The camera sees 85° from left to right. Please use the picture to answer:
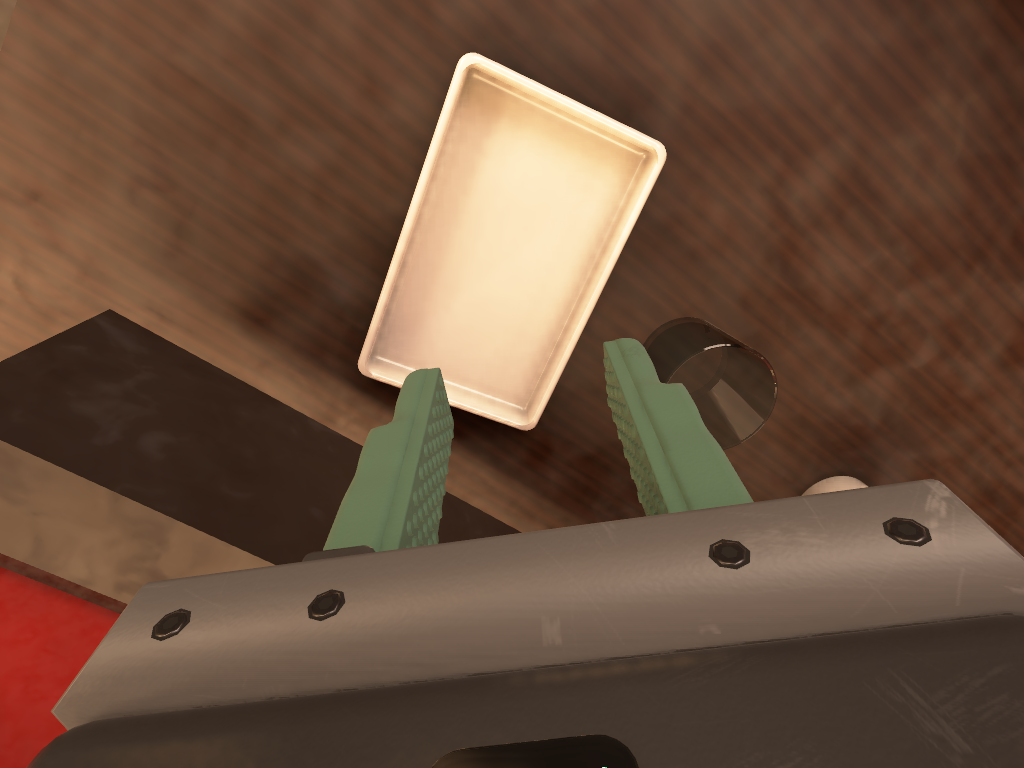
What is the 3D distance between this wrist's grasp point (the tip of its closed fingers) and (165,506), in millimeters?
196

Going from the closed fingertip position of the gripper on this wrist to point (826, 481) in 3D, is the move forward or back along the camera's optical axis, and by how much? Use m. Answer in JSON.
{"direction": "forward", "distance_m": 0.330}

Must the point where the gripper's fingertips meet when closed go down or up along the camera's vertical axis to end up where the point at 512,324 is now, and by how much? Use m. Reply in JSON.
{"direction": "up", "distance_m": 0.044}

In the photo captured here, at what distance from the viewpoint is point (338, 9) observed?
33.8 cm

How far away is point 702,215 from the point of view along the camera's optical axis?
1.311ft

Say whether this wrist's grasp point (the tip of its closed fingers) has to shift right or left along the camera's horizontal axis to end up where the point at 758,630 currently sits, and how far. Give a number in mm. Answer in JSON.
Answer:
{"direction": "right", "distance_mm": 22}

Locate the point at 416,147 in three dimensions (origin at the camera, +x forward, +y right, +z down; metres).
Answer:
(0.372, -0.063, -0.156)

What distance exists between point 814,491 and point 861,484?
3.8 cm

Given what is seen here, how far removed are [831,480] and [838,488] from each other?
0.042 ft

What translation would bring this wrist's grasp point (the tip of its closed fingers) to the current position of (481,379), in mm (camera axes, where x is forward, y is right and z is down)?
(272, -28, -4)

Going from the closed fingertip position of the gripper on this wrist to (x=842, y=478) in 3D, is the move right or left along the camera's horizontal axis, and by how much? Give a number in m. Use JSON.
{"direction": "right", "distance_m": 0.285}

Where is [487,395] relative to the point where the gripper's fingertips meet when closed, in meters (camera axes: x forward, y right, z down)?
(0.277, -0.023, 0.009)

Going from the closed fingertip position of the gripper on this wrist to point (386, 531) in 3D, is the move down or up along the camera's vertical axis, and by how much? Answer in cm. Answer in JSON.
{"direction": "down", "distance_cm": 2.7}

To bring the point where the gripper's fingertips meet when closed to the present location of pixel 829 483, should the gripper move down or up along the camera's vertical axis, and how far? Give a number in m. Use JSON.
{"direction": "down", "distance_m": 0.087}

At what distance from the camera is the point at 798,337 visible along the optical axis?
442 millimetres

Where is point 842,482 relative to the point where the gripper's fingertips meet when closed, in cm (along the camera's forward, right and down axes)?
(32.3, 28.2, 8.5)

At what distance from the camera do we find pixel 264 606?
0.073m

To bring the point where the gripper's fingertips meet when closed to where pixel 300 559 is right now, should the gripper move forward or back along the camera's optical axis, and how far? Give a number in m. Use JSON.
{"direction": "forward", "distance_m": 0.117}

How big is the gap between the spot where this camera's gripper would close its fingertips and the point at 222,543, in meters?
0.186
